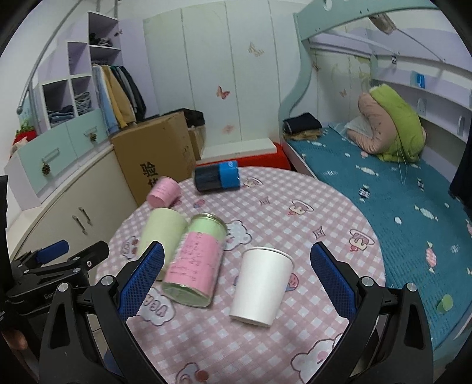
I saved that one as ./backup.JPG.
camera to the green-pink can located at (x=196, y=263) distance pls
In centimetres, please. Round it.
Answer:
21
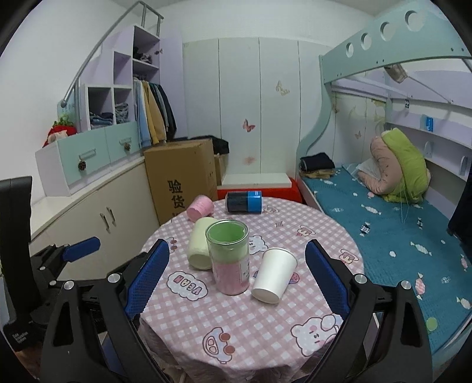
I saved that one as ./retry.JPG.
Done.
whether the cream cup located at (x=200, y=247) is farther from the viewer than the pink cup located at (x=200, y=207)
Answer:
Nope.
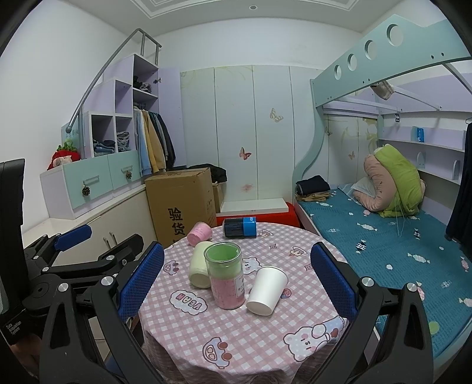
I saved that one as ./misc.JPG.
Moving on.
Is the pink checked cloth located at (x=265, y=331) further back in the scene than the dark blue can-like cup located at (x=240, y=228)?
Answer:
Nope.
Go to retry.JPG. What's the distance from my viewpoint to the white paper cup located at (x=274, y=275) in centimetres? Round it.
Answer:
28
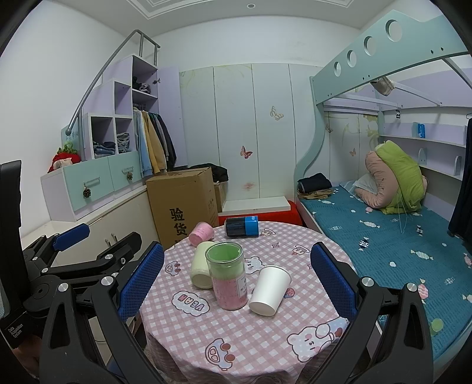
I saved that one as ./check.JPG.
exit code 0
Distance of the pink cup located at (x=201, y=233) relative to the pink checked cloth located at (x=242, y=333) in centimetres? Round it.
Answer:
36
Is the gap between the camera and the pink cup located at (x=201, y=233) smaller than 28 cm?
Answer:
Nope.
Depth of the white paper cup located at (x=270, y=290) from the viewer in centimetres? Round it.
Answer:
30
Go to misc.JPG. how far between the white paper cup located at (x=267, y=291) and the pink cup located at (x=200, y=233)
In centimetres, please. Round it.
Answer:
32
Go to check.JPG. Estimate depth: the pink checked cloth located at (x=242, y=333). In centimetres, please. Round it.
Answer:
26
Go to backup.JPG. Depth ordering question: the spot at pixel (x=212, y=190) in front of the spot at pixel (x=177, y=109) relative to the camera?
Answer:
Yep.
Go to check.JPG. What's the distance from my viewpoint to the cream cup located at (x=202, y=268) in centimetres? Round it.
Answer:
37
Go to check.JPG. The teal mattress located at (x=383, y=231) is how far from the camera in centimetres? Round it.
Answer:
90
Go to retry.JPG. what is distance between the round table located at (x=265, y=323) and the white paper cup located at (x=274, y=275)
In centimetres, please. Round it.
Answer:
9
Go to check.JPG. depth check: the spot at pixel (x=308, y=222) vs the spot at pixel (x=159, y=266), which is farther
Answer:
spot at pixel (x=308, y=222)
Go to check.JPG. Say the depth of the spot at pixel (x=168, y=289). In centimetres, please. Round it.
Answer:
38
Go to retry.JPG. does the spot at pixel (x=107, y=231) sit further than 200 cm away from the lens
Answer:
Nope.
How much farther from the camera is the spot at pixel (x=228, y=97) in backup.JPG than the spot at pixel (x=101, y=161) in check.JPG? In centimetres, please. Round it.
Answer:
61
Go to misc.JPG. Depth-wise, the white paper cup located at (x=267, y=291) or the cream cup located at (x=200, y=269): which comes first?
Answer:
white paper cup
